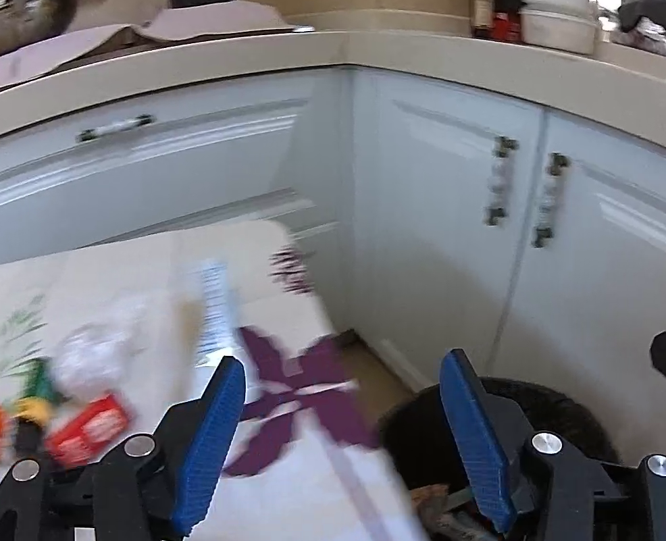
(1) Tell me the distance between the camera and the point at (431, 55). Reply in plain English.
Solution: The z-distance from the camera to the point at (431, 55) is 491 millimeters.
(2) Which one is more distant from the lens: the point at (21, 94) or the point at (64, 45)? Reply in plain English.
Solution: Comparing the point at (64, 45) and the point at (21, 94), the more distant object is the point at (64, 45).
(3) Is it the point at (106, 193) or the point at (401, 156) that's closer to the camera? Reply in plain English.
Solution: In this photo, of the point at (106, 193) and the point at (401, 156), the one closer to the camera is the point at (106, 193).
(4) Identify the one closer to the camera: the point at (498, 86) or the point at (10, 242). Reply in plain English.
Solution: Between the point at (498, 86) and the point at (10, 242), the one more in the foreground is the point at (498, 86).
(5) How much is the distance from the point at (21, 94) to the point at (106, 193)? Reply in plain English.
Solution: A string stretched from the point at (21, 94) to the point at (106, 193) would measure 211 millimeters.
